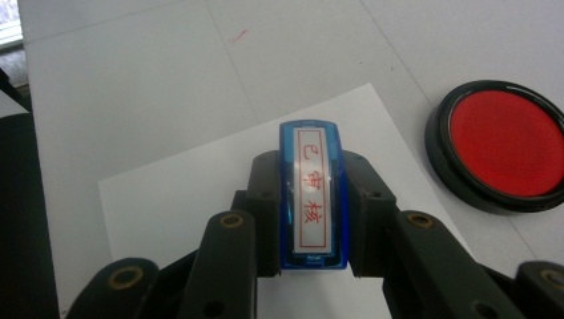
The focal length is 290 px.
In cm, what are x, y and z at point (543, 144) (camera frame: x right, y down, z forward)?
(12.6, -0.7, 13.8)

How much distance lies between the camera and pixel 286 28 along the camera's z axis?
174 millimetres

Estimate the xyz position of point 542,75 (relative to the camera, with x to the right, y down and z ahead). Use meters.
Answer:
(0.152, -0.049, 0.167)

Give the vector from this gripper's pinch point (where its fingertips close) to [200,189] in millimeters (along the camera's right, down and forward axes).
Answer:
(-48, 8, 26)

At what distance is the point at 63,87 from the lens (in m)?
0.156

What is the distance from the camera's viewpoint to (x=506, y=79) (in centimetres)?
16.6

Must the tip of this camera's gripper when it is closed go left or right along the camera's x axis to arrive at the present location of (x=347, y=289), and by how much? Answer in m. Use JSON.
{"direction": "right", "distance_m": 0.020}

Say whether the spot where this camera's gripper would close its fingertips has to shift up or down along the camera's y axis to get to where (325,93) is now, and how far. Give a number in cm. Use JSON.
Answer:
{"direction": "up", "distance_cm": 4.2}

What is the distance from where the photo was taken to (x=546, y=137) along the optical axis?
0.456 ft

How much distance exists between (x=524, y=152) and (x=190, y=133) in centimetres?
16.3

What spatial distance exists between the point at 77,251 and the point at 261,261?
0.342 ft

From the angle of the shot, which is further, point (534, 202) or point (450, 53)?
point (450, 53)

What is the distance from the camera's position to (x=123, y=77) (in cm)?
15.9

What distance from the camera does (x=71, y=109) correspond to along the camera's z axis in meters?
0.152

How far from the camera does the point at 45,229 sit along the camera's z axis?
0.138m

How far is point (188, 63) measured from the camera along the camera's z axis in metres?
0.164

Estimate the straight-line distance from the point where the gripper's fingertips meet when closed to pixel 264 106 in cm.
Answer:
5.8

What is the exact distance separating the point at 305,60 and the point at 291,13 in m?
0.036

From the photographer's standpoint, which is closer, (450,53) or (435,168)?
(435,168)

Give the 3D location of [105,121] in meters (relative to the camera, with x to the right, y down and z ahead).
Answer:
(-0.092, -0.020, 0.150)

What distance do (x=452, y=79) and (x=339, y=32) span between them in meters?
0.071

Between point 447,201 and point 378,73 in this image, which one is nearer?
point 447,201

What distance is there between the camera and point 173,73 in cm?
16.1

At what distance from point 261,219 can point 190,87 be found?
0.373ft

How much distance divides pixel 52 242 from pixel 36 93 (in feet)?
0.271
